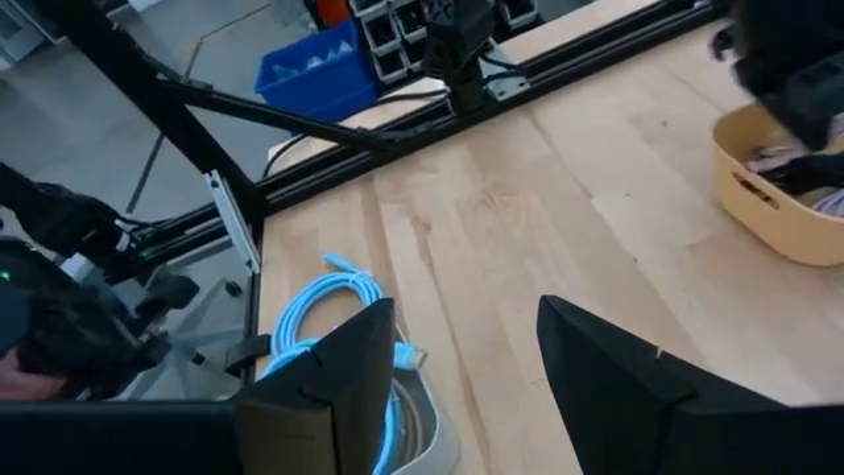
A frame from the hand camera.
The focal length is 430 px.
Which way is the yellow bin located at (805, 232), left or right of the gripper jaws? Right for the yellow bin located at (805, 232).
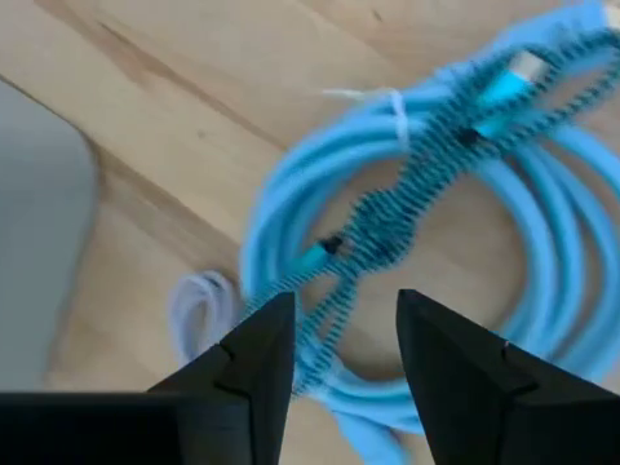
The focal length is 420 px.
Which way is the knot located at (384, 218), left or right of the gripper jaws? Right for the knot located at (384, 218).
